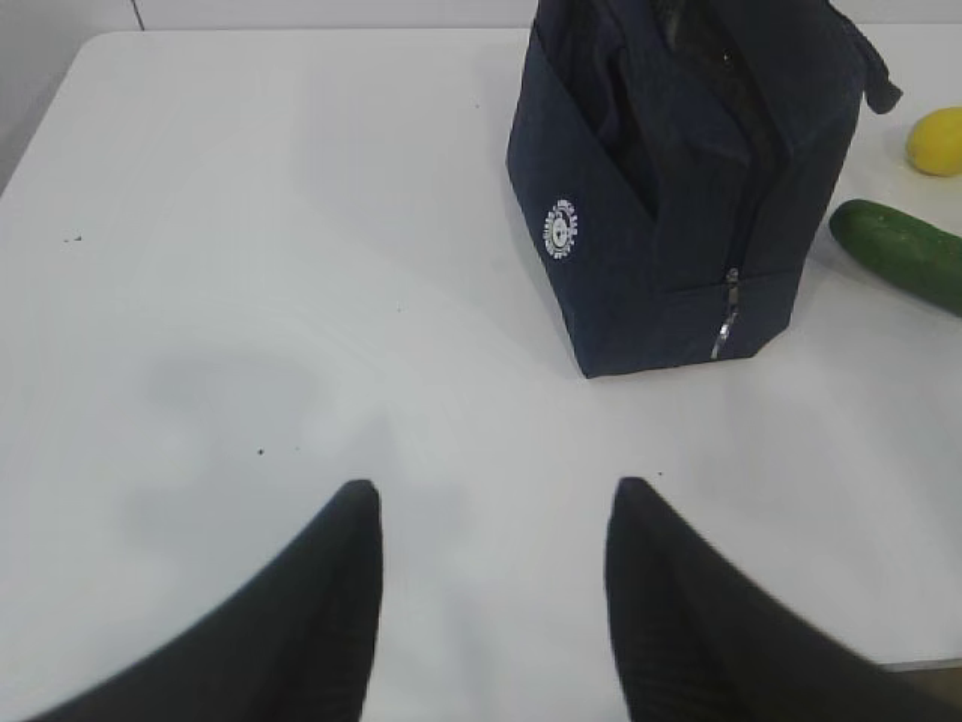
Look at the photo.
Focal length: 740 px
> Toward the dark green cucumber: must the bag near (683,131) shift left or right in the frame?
right
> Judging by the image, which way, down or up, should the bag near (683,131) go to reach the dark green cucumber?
down
